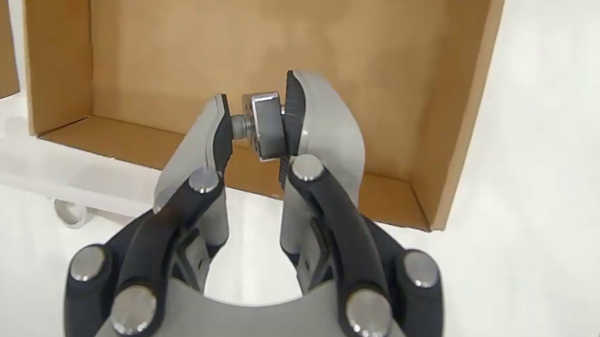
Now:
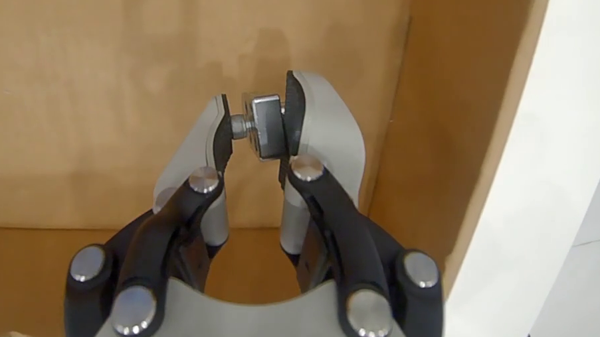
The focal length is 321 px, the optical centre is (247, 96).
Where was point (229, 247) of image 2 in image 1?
hidden
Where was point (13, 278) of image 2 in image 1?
[169, 150]
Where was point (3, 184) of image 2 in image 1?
[173, 101]
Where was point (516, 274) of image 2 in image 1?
[570, 282]
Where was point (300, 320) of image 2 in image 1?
on the gripper
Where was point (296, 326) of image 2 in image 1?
on the gripper
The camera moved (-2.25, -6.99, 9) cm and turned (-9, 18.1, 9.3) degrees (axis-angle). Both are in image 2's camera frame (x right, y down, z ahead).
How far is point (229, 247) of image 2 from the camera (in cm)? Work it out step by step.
Same point in image 1: hidden, so can't triangulate
Estimated depth ≈ 17.7 cm
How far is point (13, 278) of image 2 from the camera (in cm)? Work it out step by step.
Same point in image 1: (169, 150)
Lens distortion: too large to triangulate
Estimated depth ≈ 15.0 cm
